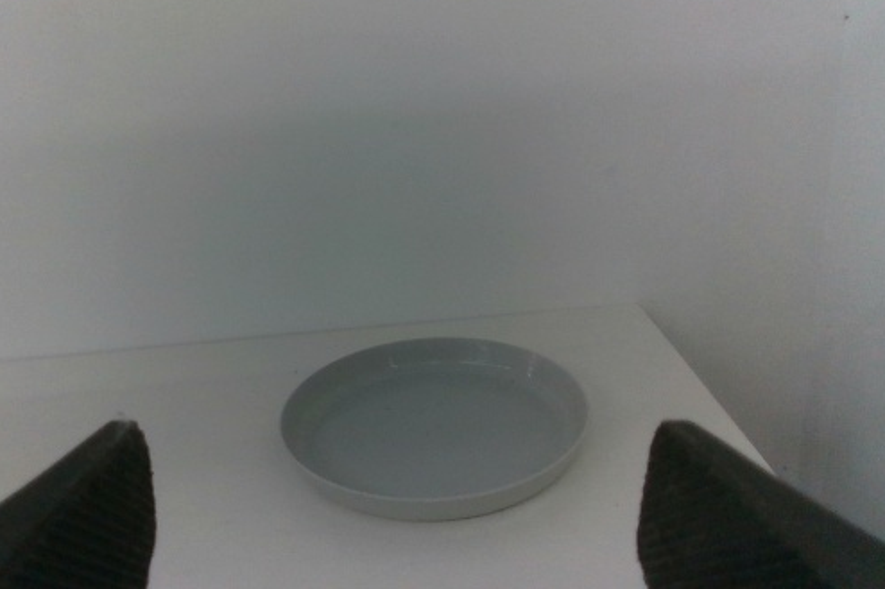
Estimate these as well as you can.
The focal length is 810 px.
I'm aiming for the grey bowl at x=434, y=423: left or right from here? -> Right.
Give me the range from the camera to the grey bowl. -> 51.0cm.
